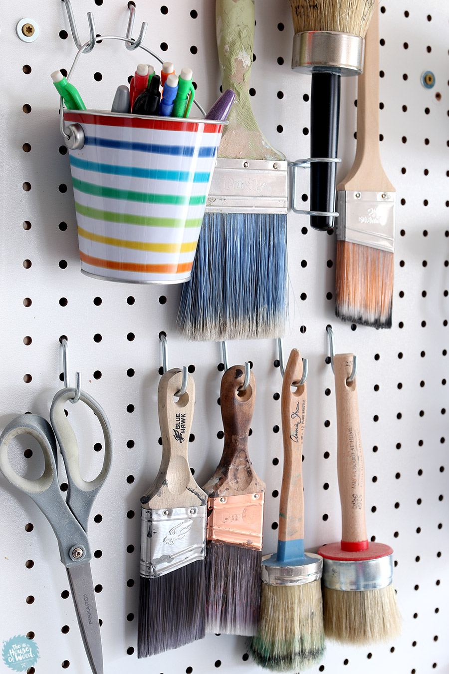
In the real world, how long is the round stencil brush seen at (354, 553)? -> 22.0 cm
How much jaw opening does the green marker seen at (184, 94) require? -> 1.1 cm
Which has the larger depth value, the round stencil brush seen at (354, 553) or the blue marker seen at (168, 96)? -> The round stencil brush
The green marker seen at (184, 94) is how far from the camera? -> 62.2 cm
